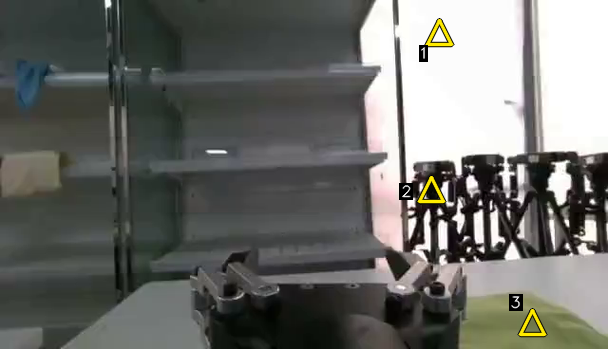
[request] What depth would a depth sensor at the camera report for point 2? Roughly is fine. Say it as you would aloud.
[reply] one hundred thirty-four centimetres
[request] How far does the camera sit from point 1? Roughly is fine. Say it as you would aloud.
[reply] one hundred eighty-one centimetres
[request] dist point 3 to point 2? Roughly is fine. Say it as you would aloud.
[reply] ninety-five centimetres
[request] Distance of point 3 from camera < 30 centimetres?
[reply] no
